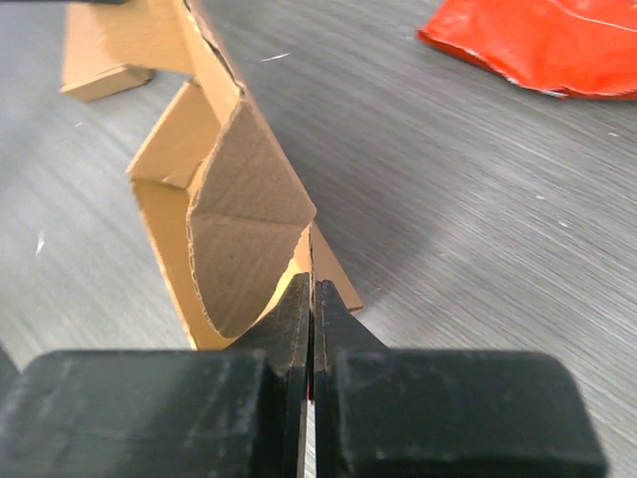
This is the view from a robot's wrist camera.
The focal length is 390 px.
The point at (597, 263) is at a depth of 23 cm.
The point at (430, 196) is at a depth of 27 cm.
The point at (92, 37) is at a depth of 37 cm.
The point at (112, 83) is at a depth of 36 cm.
The point at (125, 25) is at a depth of 21 cm.
The point at (176, 331) is at a depth of 32 cm.
